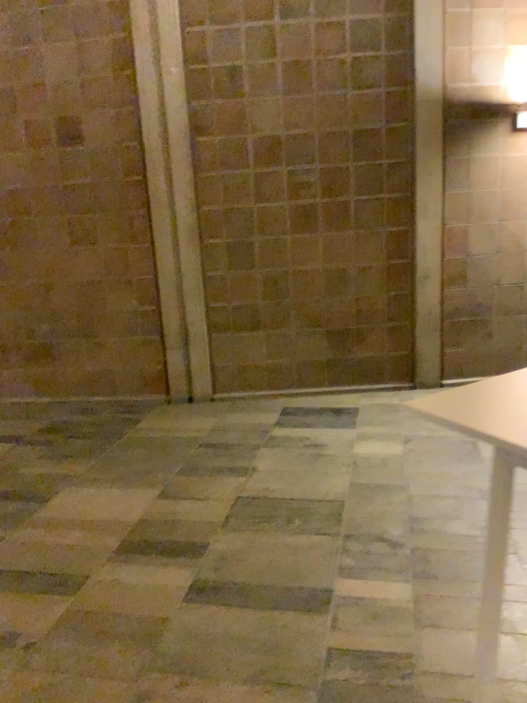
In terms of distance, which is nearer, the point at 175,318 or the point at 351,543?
the point at 351,543

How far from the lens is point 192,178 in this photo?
4.48 metres

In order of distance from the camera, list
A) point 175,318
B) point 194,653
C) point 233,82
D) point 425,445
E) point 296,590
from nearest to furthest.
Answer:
point 194,653, point 296,590, point 425,445, point 233,82, point 175,318

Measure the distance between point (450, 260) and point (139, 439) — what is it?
2.77m

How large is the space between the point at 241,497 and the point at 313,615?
1.06 m

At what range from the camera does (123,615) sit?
2.28 m

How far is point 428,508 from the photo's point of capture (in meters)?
2.93

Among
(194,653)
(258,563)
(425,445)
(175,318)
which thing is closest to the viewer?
(194,653)

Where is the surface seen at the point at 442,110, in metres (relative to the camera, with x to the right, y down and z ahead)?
(1.36, -1.77, 4.41)

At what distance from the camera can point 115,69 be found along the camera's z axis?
14.4ft

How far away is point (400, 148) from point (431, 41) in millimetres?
774

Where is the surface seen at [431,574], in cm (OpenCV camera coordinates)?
(69, 95, 240)

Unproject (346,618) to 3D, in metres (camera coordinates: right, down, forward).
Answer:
(0.31, 1.03, 2.19)

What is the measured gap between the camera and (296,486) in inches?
130

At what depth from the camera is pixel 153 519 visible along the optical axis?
3.02m

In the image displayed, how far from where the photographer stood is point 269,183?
4504 mm

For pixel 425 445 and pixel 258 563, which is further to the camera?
pixel 425 445

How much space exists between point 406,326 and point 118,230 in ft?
8.02

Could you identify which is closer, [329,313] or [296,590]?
[296,590]

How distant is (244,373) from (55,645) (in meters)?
2.91

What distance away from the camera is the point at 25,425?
4504 millimetres

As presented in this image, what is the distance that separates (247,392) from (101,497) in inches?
73.3

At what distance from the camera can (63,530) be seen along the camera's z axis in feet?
9.71
